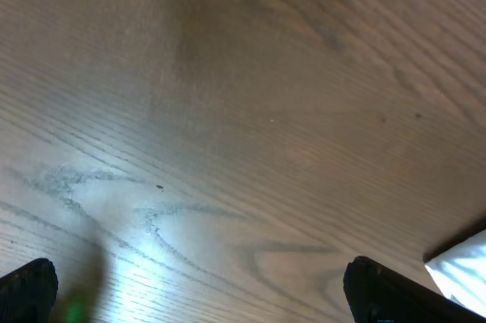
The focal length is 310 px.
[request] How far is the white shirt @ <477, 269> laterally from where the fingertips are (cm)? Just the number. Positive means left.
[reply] -30.9
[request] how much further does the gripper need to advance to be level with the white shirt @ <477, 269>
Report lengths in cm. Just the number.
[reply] 18.6
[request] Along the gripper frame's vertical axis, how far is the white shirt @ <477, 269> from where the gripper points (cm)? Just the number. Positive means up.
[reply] -18.4
